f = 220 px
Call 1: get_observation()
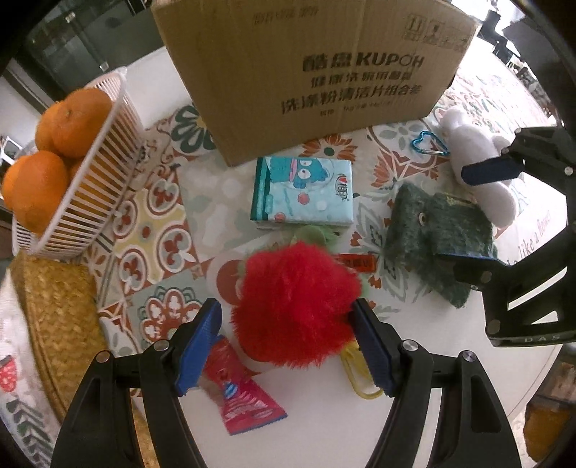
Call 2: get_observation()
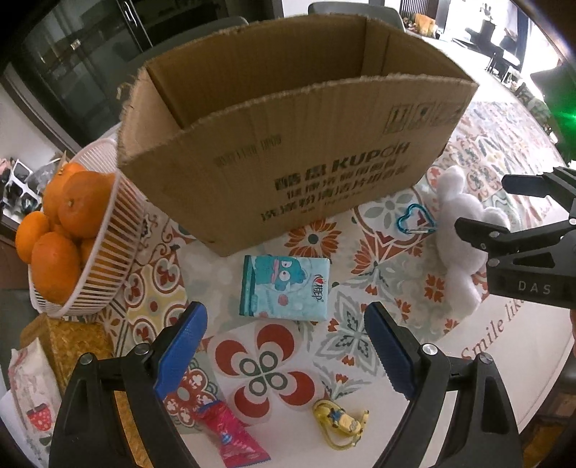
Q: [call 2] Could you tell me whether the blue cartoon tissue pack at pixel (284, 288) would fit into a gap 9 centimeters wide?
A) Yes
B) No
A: A) Yes
